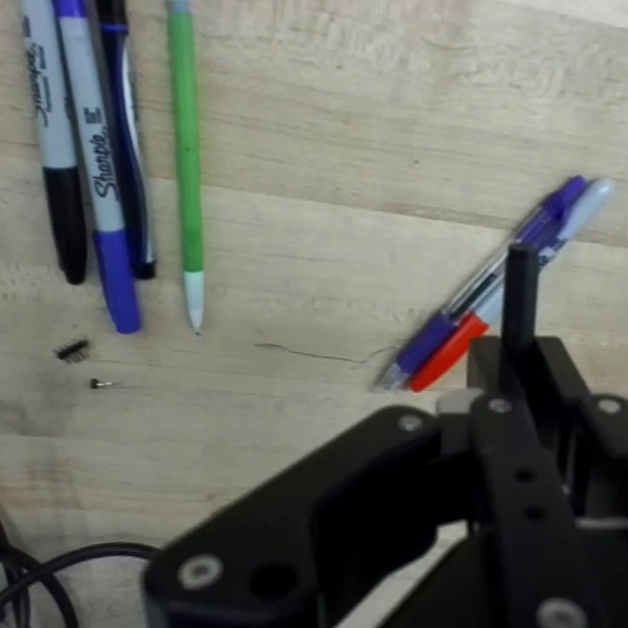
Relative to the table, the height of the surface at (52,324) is 0 cm.
